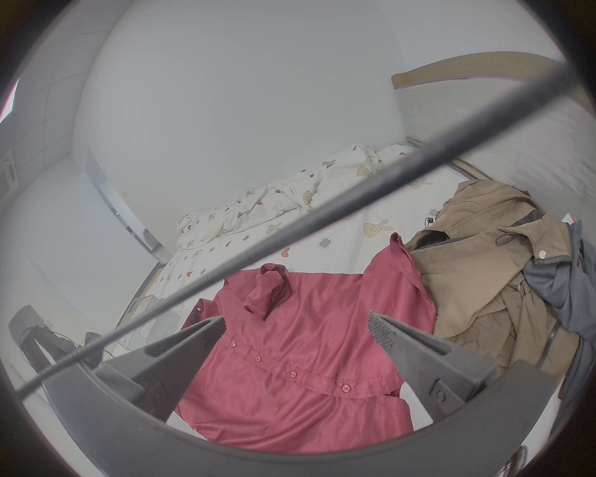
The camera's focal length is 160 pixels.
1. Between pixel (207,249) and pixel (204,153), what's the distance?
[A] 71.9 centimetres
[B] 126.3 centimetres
[A]
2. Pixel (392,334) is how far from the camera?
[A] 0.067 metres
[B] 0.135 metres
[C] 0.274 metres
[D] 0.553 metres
[A]
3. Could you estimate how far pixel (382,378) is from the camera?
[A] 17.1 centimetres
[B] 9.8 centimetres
[A]
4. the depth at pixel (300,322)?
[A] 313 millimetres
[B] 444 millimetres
[A]
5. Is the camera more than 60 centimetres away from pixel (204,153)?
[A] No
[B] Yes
[B]
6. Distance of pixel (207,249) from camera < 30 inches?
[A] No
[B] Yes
[A]
